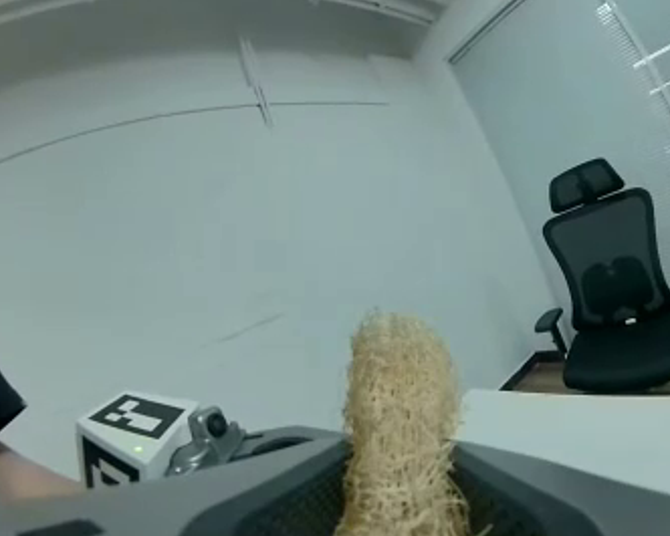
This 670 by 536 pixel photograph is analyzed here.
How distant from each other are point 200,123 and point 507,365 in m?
2.29

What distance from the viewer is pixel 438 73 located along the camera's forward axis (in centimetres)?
202.0

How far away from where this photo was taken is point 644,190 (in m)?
0.89

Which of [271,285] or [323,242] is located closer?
[271,285]

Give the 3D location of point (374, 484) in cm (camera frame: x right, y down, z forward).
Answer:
(1.0, 6.7, 8.1)

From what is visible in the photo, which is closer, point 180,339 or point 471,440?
point 471,440

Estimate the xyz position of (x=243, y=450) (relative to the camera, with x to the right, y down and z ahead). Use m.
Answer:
(-0.073, 0.133, 0.206)

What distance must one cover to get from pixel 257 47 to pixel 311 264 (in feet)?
4.61

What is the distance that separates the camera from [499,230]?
1.93 m

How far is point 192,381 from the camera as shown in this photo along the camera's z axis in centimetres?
116.5

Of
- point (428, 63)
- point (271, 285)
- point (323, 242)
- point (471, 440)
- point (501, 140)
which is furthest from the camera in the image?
point (428, 63)

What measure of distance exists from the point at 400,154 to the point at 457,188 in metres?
0.47

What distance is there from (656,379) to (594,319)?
512 mm

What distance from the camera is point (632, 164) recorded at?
1133 mm

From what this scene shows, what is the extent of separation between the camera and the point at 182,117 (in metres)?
1.43

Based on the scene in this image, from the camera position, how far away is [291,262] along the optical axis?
1440 mm

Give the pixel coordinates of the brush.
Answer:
(396, 436)

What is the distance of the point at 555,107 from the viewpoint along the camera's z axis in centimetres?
142.0
